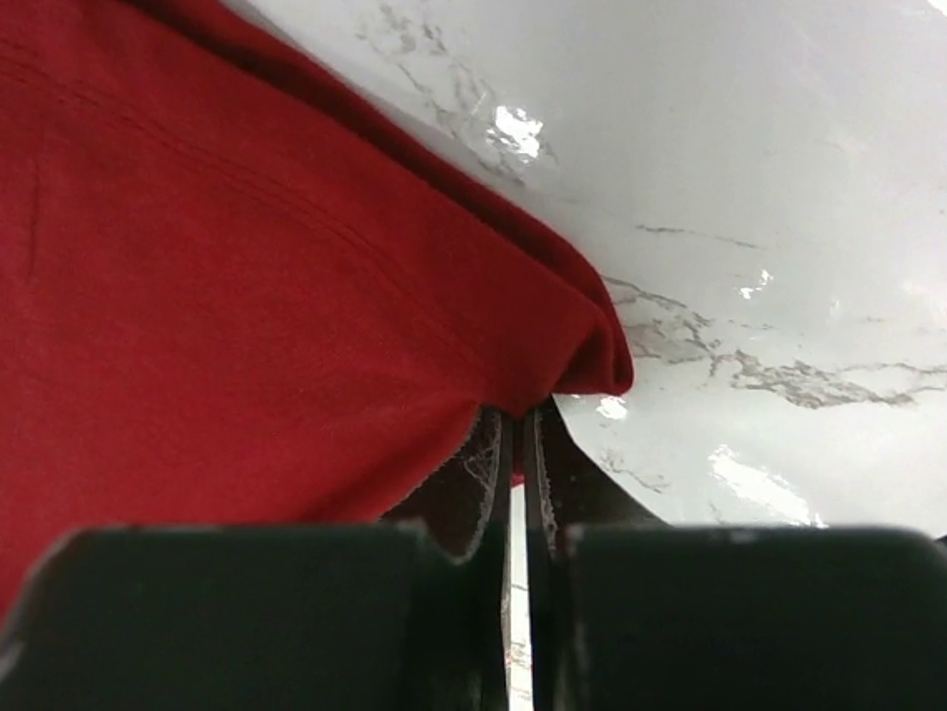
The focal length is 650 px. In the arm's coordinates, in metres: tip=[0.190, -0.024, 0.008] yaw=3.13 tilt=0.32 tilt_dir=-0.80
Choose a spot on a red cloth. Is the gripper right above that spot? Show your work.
Red cloth: at (268, 307)
Going straight down, the gripper lands at: (523, 395)
Gap right in the image ≈ -0.054 m
Gap up in the image ≈ 0.022 m
Image right, in the arm's axes = (cos(yaw), sin(yaw)) = (cos(3.13), sin(3.13)) = (-1.000, 0.012)
Image up, in the arm's axes = (-sin(yaw), cos(yaw)) = (-0.012, -1.000)
Move = gap right · image right + gap up · image up = -0.054 · (-1.000, 0.012) + 0.022 · (-0.012, -1.000) = (0.054, -0.023) m
New position = tip + move = (0.190, -0.024) + (0.054, -0.023) = (0.244, -0.047) m
Distance to move = √(0.054² + (-0.023)²) = 0.059 m
Lined up (within 0.02 m)? 0.059 ≥ 0.02, so no
